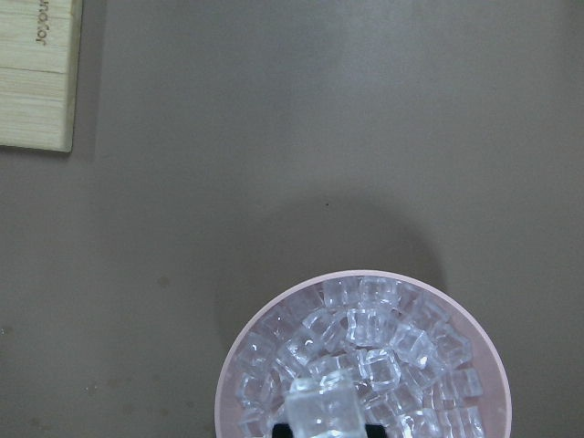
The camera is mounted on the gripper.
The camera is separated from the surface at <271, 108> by 36.5cm.
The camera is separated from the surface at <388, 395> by 32.3cm.
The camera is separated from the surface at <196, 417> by 38.6cm.
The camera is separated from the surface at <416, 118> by 36.2cm.
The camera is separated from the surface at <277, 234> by 37.3cm.
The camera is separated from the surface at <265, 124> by 36.6cm.
